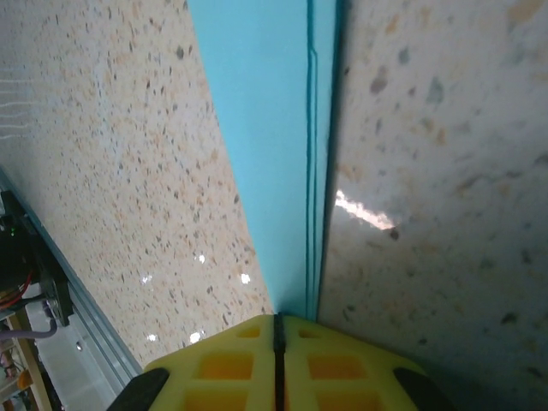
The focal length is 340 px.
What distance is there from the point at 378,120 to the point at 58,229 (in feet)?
0.971

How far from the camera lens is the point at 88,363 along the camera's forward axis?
33.4cm

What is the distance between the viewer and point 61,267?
313 millimetres

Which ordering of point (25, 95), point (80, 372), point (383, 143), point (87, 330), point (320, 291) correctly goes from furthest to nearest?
point (80, 372)
point (87, 330)
point (25, 95)
point (320, 291)
point (383, 143)

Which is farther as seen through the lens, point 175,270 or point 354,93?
point 175,270

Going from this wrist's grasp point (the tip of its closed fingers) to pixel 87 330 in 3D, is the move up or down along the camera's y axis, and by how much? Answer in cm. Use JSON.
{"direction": "down", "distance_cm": 7.5}

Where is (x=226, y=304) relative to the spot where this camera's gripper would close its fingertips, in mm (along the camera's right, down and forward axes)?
(-18, -2, 22)

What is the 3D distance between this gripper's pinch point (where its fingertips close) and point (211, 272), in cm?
3.5

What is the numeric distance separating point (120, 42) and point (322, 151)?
0.311ft

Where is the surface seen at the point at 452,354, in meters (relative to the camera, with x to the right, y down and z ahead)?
(0.033, 0.027, 0.061)

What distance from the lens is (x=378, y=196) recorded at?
0.064m

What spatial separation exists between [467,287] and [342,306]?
2.8 centimetres

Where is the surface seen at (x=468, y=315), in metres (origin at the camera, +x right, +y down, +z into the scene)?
(0.034, 0.018, 0.058)

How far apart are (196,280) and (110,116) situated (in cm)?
7.8

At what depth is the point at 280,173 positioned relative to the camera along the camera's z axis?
0.258 feet

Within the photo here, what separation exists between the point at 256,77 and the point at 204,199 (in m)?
0.045

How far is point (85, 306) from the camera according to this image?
0.286 metres

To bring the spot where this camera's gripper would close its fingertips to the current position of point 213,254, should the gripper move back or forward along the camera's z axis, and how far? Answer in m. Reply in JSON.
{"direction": "forward", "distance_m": 0.019}

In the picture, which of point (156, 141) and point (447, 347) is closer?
point (447, 347)

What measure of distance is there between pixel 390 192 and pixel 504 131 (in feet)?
0.066

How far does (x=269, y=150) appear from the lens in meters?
0.080

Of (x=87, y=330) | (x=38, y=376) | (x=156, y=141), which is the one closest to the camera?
(x=156, y=141)

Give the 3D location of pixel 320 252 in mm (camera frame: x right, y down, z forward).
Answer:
(10, 10, 77)

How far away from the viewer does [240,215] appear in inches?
3.77

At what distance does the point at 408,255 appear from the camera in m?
0.063

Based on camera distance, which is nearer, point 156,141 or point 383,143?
point 383,143

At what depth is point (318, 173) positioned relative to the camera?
7.0 cm
